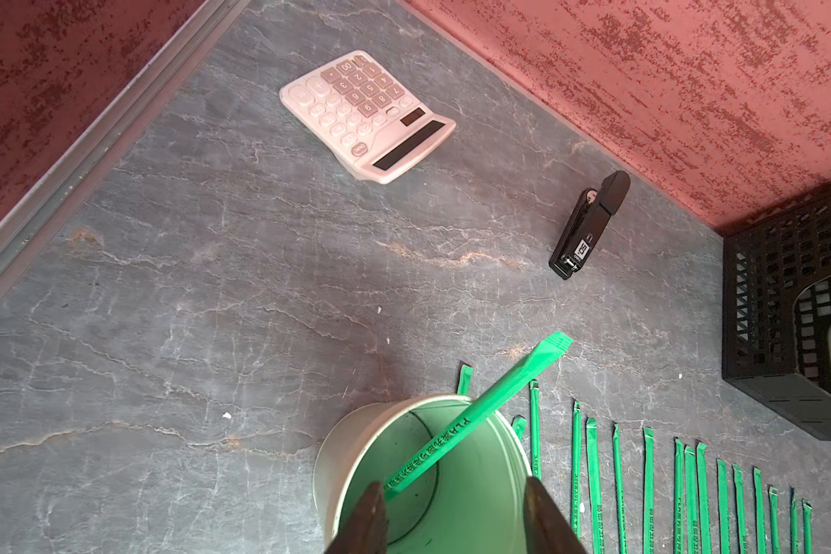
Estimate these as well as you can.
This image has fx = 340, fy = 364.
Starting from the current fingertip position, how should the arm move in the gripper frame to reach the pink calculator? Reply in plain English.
9.1 centimetres left, 8.9 centimetres up and 33.3 centimetres forward in the gripper frame.
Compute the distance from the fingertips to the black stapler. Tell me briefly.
Looks like 38.7 centimetres.
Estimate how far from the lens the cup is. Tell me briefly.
It's 22.1 centimetres away.
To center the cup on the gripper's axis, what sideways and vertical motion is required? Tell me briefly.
Go 0.8 centimetres right and 14.1 centimetres down.
